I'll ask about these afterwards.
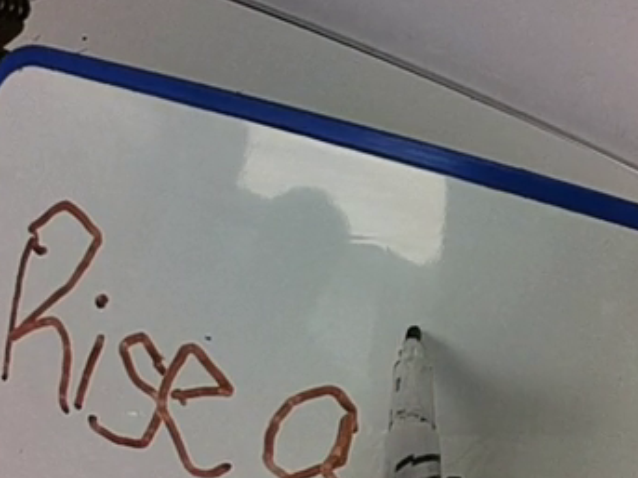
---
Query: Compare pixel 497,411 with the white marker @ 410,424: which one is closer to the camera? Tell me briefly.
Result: Should be the white marker @ 410,424.
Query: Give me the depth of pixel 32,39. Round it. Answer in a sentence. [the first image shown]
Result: The camera is 23 in from pixel 32,39.
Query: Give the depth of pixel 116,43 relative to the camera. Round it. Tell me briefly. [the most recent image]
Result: 23 in or so.
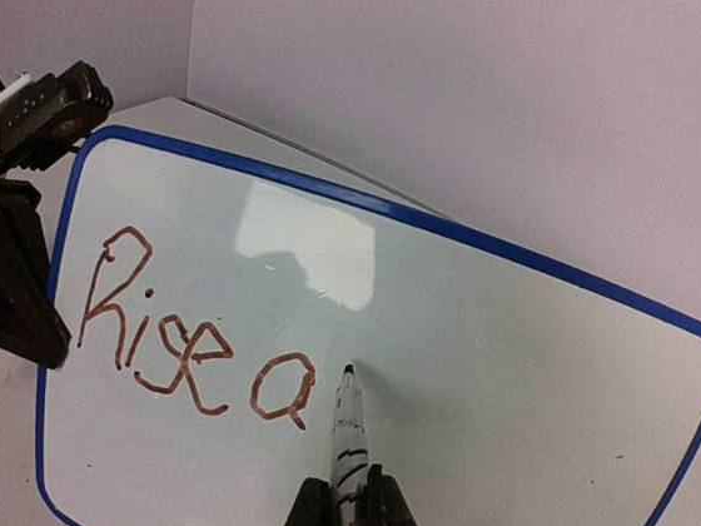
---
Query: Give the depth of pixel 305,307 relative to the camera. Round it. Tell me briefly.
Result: Looks like 6 in.
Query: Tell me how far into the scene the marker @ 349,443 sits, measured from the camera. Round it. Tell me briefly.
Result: 4 in, roughly.
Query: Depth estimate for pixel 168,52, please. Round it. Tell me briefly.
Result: 27 in or so.
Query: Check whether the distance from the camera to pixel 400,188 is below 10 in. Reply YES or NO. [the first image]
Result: YES.
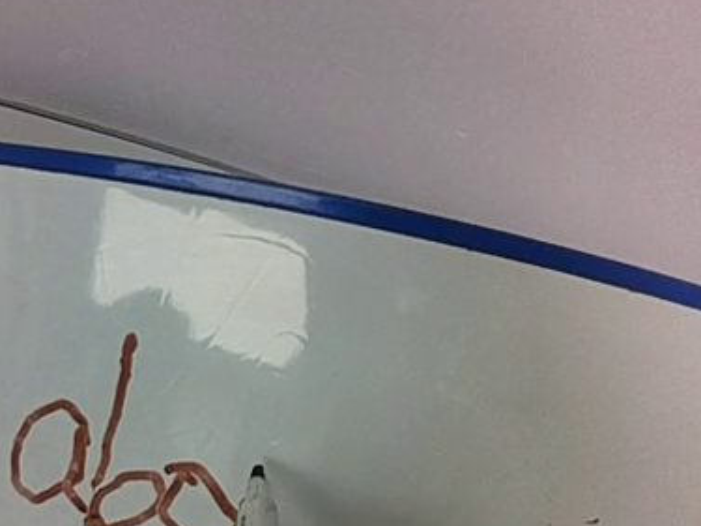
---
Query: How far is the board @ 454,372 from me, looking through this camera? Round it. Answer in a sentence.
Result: Its depth is about 6 in.
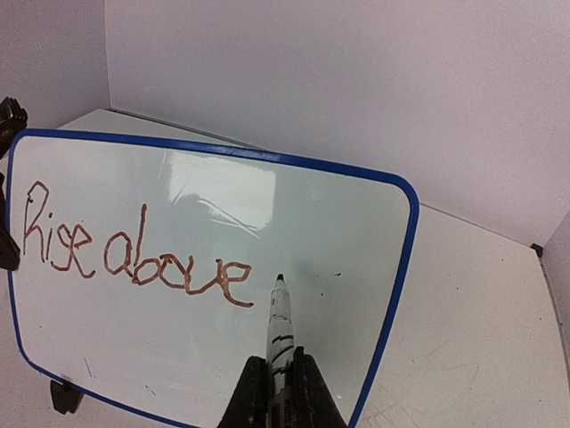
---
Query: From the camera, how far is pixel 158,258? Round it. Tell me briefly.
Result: 7 in.
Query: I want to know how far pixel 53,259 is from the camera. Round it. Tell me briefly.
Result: Maybe 7 in.
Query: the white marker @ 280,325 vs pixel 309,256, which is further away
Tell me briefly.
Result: Probably pixel 309,256.
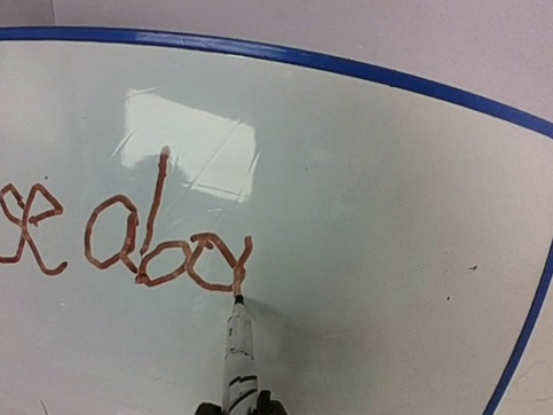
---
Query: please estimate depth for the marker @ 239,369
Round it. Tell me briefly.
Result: About 4 in from the camera.
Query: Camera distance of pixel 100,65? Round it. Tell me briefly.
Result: Depth: 5 in.
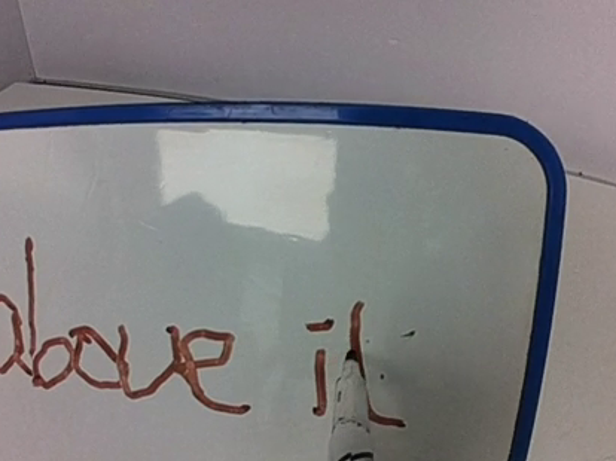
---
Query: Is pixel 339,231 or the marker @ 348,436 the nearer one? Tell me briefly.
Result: the marker @ 348,436
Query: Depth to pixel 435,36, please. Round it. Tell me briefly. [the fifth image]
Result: Approximately 18 in.
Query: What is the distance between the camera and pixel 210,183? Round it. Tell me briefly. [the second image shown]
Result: 6 in or so.
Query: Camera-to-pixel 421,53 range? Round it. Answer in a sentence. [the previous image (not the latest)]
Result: Its depth is about 19 in.
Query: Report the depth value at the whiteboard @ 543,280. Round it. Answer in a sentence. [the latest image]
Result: I'd say 5 in.
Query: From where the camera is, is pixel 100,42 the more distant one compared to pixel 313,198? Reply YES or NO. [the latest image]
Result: YES.
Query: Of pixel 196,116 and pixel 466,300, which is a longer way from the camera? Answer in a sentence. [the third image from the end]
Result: Pixel 196,116 is deeper.
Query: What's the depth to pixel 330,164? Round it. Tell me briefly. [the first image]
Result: Depth: 6 in.
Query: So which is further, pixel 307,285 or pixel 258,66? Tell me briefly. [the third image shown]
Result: Probably pixel 258,66.
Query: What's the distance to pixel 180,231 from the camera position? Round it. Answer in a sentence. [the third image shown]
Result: I'd estimate 6 in.
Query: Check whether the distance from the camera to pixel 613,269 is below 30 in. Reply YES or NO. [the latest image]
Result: YES.
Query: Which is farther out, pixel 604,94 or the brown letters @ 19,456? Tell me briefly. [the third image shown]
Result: pixel 604,94
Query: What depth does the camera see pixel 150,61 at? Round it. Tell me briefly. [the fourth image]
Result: Approximately 26 in.
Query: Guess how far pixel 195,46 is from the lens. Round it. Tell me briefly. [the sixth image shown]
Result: 25 in from the camera.
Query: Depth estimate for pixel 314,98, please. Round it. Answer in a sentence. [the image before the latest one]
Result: It's about 5 in away.
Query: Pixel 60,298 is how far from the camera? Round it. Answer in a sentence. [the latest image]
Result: That's 6 in.
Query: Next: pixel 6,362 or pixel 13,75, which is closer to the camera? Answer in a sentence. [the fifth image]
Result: Pixel 13,75 sits closer.
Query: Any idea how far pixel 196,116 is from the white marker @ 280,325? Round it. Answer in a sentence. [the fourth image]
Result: They're about 26 in apart.
